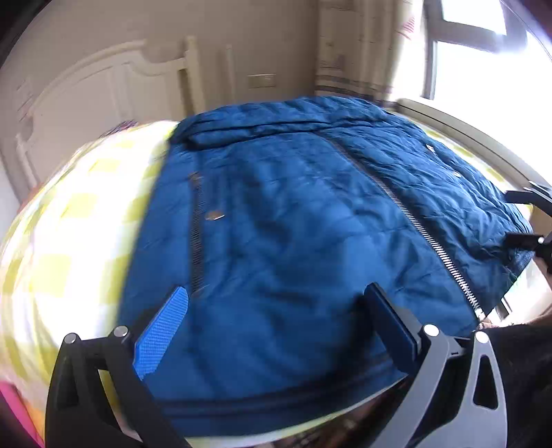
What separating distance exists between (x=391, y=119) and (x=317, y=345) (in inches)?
18.66

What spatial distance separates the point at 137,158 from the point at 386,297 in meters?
0.394

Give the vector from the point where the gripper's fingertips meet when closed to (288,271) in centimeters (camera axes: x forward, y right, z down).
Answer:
(0.7, 1.0, -0.5)

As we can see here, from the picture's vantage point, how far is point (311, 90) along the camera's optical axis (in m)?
1.155

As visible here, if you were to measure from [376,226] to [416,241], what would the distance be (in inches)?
1.44

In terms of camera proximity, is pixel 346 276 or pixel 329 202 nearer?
pixel 346 276

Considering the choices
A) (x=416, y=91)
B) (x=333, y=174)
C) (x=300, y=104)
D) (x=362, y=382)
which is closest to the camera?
(x=362, y=382)

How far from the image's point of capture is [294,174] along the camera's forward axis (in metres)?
0.222

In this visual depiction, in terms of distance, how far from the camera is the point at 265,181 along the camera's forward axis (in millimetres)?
219

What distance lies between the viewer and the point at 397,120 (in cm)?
38.2

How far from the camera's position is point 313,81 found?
1119mm

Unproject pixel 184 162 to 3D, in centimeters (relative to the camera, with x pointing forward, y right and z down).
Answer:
(28.1, -13.0, -9.4)

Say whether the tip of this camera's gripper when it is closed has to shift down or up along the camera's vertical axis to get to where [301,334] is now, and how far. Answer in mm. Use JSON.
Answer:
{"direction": "down", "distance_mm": 24}

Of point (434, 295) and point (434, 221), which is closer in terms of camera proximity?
point (434, 295)

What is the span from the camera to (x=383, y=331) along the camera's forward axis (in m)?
0.086

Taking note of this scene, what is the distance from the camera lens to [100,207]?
0.192 m

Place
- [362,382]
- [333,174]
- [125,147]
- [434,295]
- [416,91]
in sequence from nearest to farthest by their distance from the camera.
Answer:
[362,382], [434,295], [333,174], [125,147], [416,91]

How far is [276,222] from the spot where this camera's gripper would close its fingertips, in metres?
0.056

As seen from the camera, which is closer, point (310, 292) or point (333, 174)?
point (310, 292)

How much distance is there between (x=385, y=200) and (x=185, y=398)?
0.217 metres

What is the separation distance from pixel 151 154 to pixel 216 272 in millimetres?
320

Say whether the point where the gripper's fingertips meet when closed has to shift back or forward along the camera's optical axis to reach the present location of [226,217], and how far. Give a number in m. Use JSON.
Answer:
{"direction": "forward", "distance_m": 0.052}

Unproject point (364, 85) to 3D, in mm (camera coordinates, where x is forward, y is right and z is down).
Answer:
(730, 400, -625)

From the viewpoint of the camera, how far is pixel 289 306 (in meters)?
0.119

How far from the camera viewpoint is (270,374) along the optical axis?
8.9 cm

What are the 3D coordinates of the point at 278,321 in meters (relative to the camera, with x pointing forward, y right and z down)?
(0.112, 0.003, 0.053)

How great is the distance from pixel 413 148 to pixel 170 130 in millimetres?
533
